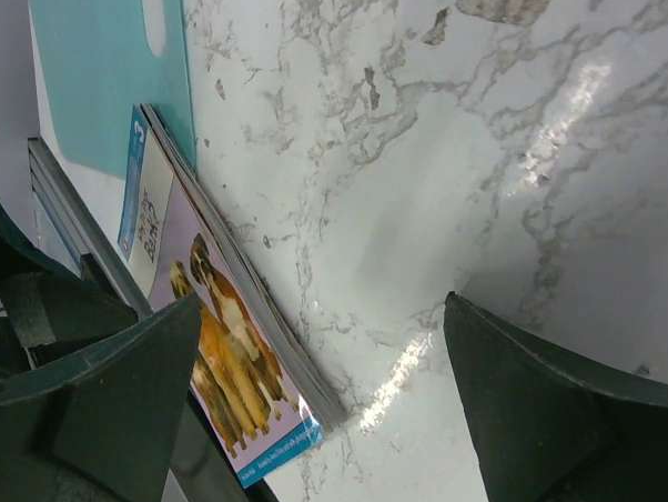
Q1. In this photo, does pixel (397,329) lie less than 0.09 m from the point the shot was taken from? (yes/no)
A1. no

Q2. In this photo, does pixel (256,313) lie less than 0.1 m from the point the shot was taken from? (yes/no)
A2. no

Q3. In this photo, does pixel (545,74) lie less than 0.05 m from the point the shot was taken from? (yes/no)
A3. no

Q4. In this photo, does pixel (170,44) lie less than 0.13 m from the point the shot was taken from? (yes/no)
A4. no

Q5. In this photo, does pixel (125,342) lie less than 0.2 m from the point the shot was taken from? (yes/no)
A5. yes

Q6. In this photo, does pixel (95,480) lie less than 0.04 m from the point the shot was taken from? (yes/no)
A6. no

